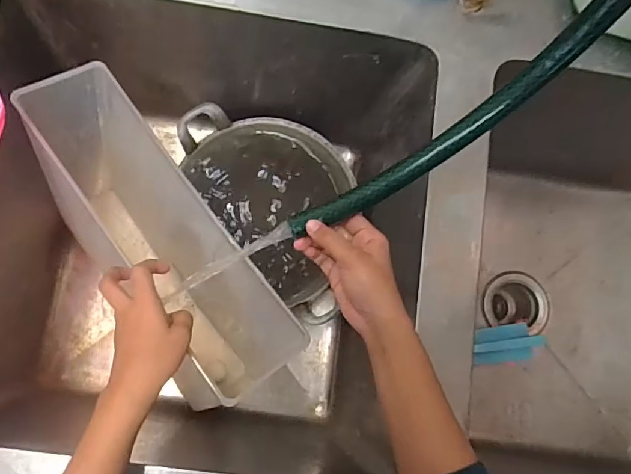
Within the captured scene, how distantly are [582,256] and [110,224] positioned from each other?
30.94 inches

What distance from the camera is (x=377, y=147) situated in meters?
0.672

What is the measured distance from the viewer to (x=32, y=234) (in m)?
0.596

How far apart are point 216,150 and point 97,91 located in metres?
0.205

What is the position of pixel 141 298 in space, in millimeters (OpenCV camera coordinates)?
(-150, 52, 383)

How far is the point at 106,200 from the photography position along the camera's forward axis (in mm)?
692

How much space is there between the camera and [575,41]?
374 mm

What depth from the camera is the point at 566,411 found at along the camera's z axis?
2.592 feet

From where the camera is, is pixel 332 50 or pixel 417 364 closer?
pixel 417 364

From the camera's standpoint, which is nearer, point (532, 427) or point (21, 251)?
point (21, 251)

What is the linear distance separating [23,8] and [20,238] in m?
0.275

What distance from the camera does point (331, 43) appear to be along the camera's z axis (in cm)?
62.7

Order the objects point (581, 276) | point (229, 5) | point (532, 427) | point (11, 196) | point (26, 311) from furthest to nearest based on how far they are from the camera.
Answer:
point (581, 276), point (532, 427), point (26, 311), point (11, 196), point (229, 5)

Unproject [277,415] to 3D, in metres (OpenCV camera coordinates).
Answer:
(-0.058, 0.272, 0.693)

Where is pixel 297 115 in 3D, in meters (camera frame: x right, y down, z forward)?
(-0.029, -0.177, 0.693)

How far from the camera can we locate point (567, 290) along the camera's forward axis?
850 millimetres

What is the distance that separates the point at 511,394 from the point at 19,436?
75.1 cm

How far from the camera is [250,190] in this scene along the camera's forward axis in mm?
700

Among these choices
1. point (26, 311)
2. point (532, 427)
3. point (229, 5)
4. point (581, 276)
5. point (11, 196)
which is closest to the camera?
point (229, 5)

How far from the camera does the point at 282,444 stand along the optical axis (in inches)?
26.89

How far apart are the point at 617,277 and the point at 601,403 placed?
0.709 feet

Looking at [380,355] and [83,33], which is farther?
[83,33]

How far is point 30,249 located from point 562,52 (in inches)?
25.06
